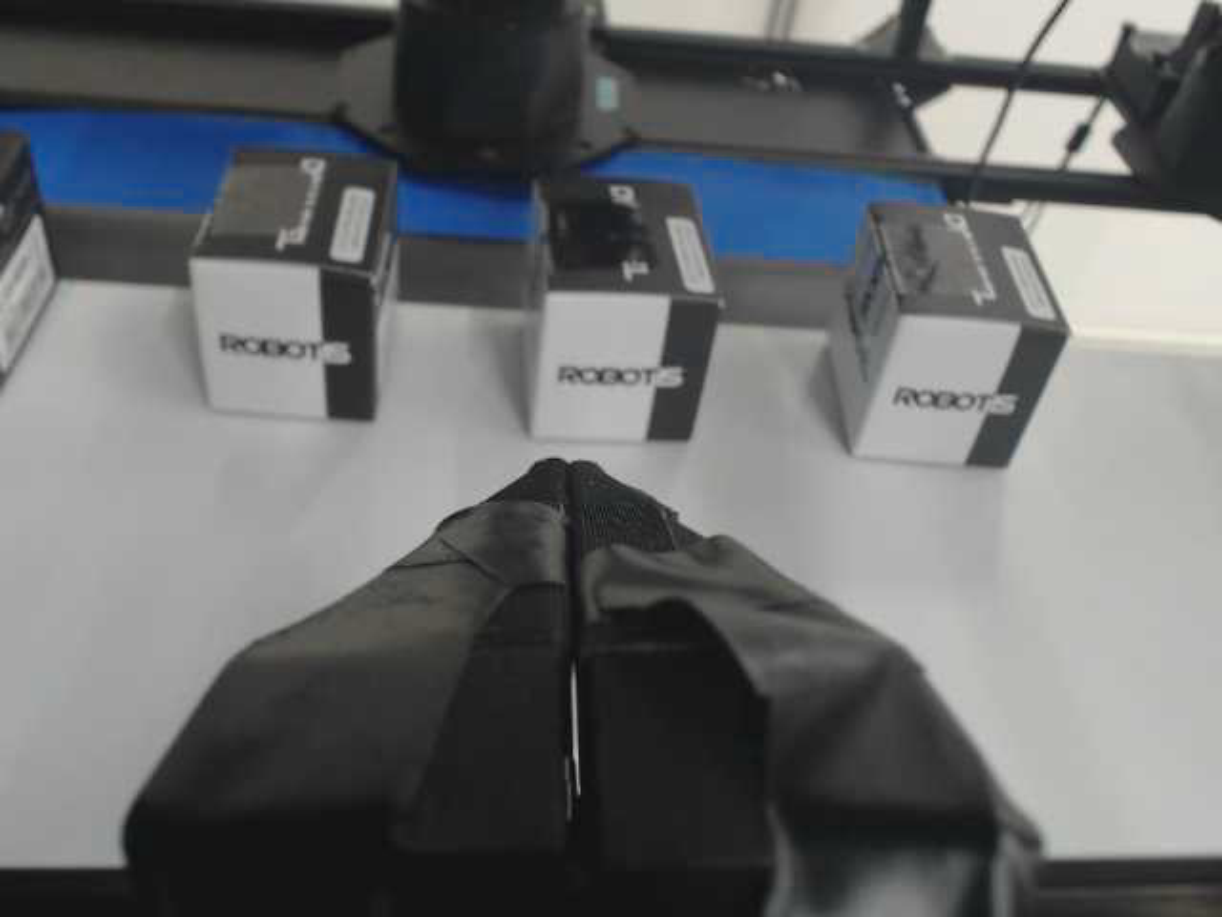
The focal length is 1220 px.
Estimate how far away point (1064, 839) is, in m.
0.281
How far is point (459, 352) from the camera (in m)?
0.392
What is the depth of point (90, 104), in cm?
77.5
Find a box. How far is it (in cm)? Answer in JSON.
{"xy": [948, 335], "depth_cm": 34.2}
